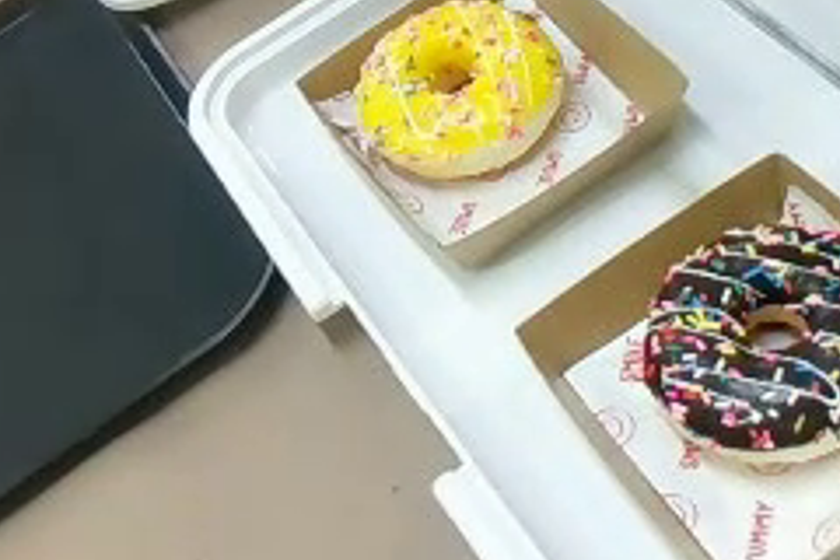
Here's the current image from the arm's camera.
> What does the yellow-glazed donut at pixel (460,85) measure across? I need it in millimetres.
93 millimetres
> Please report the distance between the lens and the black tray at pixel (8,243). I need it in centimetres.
62.7 centimetres
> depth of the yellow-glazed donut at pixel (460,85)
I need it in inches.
22.6 inches
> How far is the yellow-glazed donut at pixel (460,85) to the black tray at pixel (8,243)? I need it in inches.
10.1 inches
